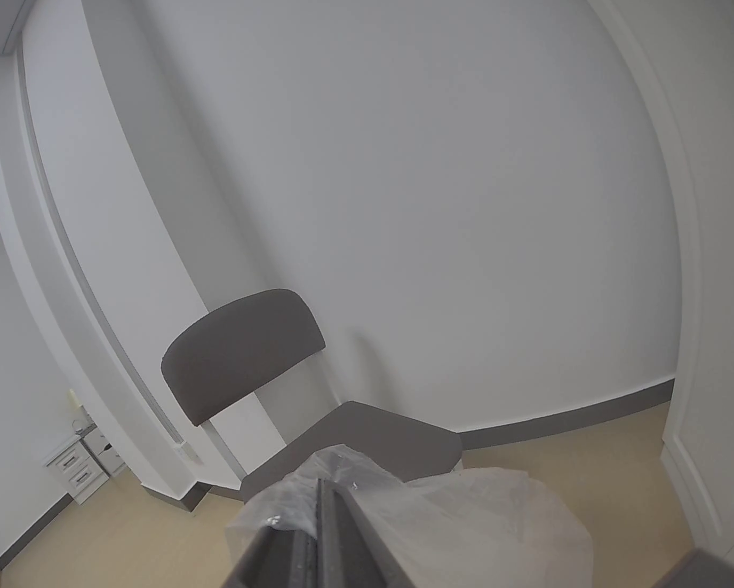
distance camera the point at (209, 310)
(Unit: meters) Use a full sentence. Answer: In camera coordinates, the point at (209, 310) has a depth of 0.63 m.
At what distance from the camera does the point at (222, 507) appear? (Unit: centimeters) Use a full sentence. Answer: From the viewpoint of this photo, the point at (222, 507) is 91 cm away.
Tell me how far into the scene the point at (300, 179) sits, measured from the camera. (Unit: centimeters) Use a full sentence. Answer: The estimated depth of the point at (300, 179) from the camera is 76 cm.
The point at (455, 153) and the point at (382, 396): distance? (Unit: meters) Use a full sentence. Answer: The point at (455, 153) and the point at (382, 396) are 0.76 m apart.
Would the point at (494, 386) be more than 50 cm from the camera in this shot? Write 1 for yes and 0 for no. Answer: 1
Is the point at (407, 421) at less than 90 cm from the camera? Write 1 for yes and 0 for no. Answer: 1
